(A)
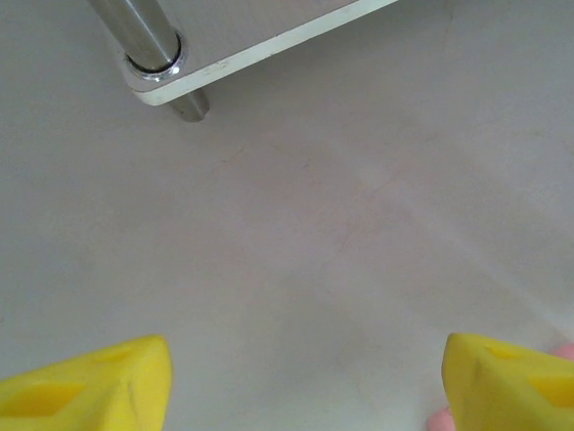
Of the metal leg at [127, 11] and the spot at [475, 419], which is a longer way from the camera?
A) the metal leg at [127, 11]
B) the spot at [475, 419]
A)
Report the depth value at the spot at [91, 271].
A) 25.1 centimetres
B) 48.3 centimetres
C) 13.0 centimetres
A)
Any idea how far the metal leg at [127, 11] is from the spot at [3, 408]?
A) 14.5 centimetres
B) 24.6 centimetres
A)
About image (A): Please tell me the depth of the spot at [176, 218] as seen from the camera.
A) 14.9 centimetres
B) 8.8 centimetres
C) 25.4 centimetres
C)
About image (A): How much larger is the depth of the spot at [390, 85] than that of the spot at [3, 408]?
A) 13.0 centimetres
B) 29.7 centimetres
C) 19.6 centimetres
C)
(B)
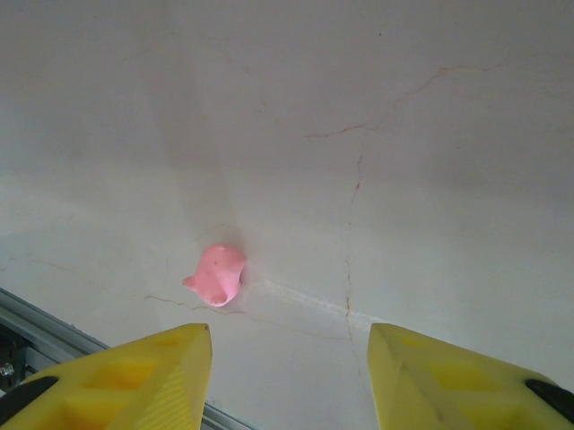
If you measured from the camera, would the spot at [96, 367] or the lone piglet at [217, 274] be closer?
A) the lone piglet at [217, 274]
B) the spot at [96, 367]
B)
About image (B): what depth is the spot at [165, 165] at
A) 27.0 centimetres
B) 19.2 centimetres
A)
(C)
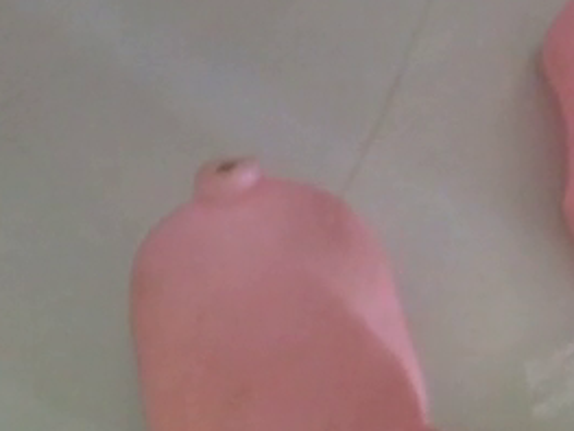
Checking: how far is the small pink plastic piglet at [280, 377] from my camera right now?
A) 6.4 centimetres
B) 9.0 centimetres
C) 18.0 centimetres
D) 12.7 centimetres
B)
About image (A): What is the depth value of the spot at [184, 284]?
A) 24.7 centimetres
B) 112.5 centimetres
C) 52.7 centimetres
A)
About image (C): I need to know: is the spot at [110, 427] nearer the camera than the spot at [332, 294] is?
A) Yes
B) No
B)
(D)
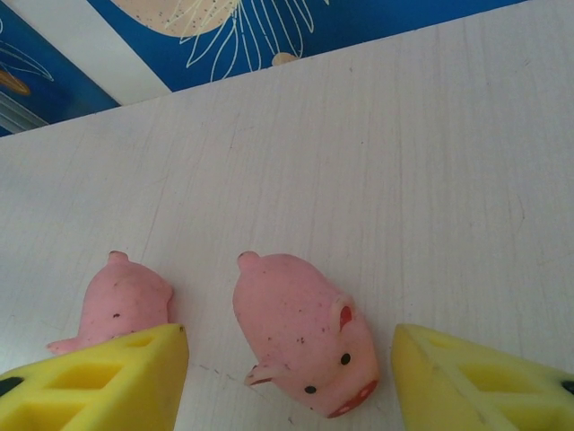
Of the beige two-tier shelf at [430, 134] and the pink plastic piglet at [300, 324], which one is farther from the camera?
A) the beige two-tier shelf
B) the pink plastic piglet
A)
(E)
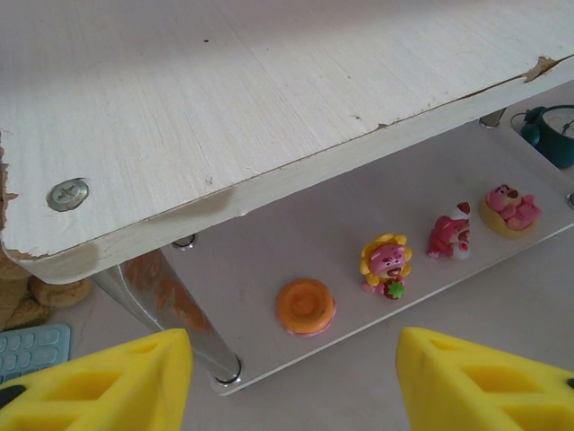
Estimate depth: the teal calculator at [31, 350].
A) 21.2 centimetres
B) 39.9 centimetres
B)
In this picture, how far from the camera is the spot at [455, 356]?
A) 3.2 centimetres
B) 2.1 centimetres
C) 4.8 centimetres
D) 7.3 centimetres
D)
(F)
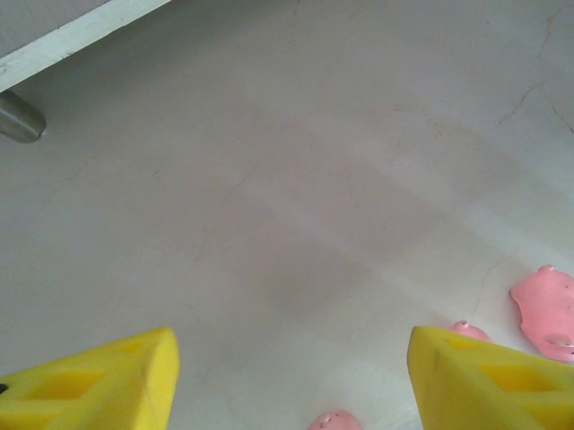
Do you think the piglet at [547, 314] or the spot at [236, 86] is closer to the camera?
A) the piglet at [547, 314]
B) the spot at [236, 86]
A)
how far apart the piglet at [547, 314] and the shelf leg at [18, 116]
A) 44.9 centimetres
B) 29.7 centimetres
B)
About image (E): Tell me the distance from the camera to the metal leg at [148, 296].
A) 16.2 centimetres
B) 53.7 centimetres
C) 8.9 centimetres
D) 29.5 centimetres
A)
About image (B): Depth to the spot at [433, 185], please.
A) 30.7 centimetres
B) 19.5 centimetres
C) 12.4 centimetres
B)
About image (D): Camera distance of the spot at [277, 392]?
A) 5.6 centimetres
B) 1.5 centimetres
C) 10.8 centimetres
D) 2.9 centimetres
C)
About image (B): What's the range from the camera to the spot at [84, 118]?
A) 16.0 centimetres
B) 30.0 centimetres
B)
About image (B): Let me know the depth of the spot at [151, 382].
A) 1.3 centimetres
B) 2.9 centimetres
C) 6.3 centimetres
C)
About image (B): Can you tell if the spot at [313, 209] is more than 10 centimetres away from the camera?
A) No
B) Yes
B)
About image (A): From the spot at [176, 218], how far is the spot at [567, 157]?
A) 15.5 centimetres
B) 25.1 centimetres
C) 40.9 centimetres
B)
